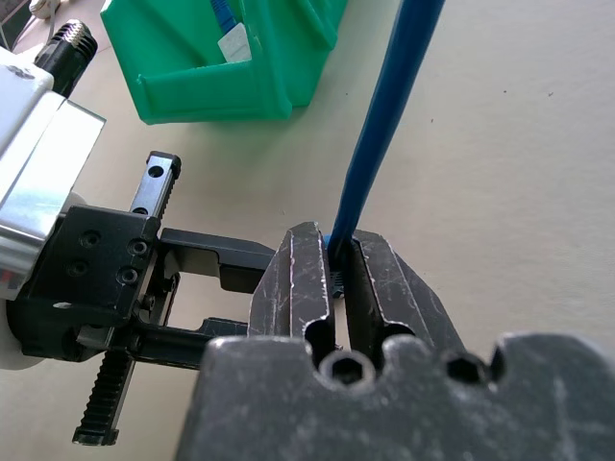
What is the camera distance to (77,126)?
4.00 inches

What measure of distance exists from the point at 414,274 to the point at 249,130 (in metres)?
0.18

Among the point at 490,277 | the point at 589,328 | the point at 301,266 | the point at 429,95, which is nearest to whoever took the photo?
the point at 301,266

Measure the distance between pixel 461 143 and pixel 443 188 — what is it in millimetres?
21

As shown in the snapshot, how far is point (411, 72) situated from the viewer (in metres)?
0.06

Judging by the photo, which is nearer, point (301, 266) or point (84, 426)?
point (301, 266)

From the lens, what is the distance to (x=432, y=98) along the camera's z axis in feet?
0.57

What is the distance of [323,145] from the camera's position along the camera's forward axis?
0.20 m

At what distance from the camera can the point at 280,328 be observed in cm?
6.4

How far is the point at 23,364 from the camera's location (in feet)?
0.42

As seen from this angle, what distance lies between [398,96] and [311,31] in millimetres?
153

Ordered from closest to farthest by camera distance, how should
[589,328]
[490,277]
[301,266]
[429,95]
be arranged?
[301,266] < [589,328] < [490,277] < [429,95]

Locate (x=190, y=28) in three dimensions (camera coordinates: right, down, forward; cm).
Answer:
(-6.7, -12.4, 23.1)

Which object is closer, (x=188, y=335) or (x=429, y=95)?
(x=188, y=335)

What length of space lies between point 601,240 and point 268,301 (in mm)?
113

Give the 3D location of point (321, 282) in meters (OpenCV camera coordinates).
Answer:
(0.004, 0.010, 0.072)

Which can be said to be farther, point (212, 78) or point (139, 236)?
point (212, 78)

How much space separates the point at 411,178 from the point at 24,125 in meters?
0.14

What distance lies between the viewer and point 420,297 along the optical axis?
72mm

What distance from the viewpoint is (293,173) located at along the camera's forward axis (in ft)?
0.65

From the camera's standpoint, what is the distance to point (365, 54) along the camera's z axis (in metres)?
0.21

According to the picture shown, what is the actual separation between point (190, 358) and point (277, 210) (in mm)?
89

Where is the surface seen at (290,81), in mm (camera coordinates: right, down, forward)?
(-5, -75, 190)
